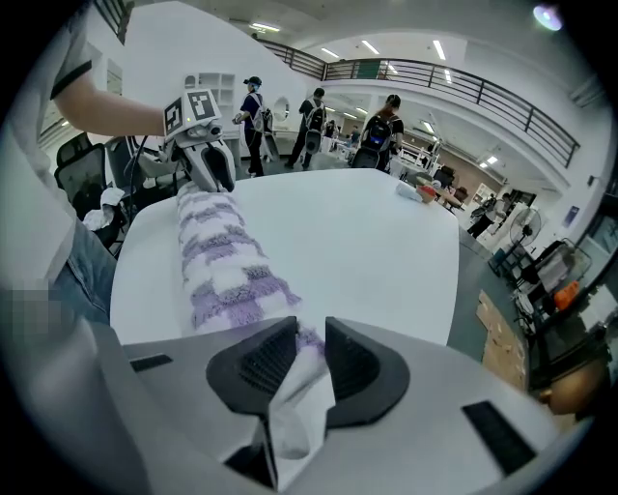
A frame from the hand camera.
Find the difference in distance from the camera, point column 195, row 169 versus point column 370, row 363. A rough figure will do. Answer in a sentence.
Seen from the camera, point column 195, row 169 lies further off than point column 370, row 363 by about 137 mm.
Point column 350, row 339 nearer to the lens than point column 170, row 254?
Yes
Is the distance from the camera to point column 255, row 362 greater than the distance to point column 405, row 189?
No
